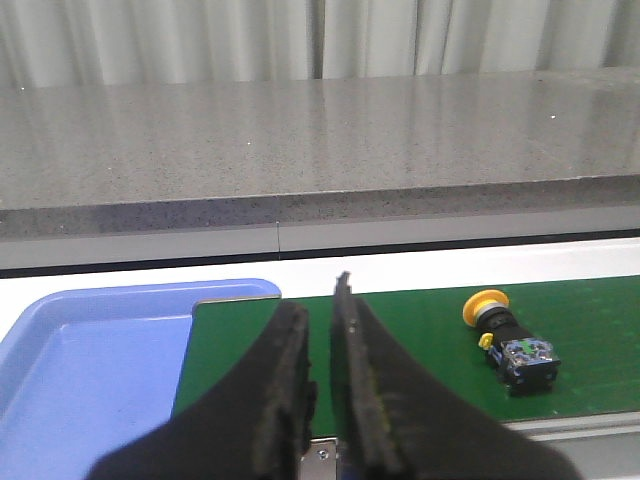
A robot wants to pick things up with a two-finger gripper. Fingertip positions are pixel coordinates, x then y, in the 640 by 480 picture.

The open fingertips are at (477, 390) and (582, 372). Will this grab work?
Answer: Yes

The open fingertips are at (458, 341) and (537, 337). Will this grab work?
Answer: Yes

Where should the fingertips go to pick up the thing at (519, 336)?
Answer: [[454, 347], [546, 340]]

